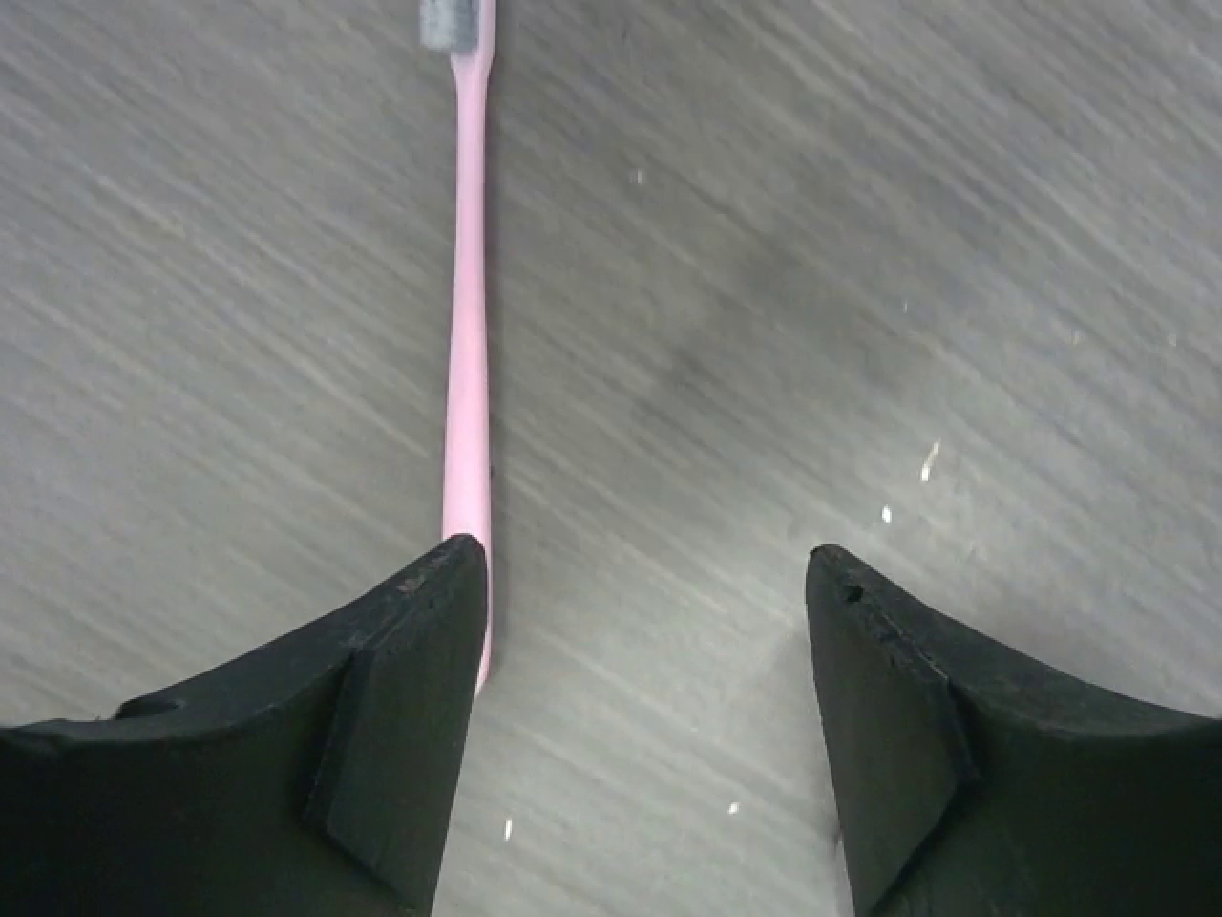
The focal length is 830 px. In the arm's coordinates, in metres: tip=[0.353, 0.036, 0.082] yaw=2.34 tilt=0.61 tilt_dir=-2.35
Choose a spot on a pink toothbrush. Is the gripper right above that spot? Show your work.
Pink toothbrush: at (468, 39)
Spot straight below the gripper: (650, 465)
Gap right in the image ≈ -0.041 m
Gap up in the image ≈ 0.100 m
Image right, in the arm's axes = (cos(yaw), sin(yaw)) = (cos(2.34), sin(2.34)) = (-0.696, 0.718)
Image up, in the arm's axes = (-sin(yaw), cos(yaw)) = (-0.718, -0.696)
Move = gap right * image right + gap up * image up = -0.041 * (-0.696, 0.718) + 0.100 * (-0.718, -0.696) = (-0.043, -0.099) m
Target = tip + move = (0.353, 0.036) + (-0.043, -0.099) = (0.310, -0.063) m
Distance to move = sqrt((-0.043)^2 + (-0.099)^2) = 0.108 m
Lined up (within 0.02 m)? 0.108 >= 0.02, so no
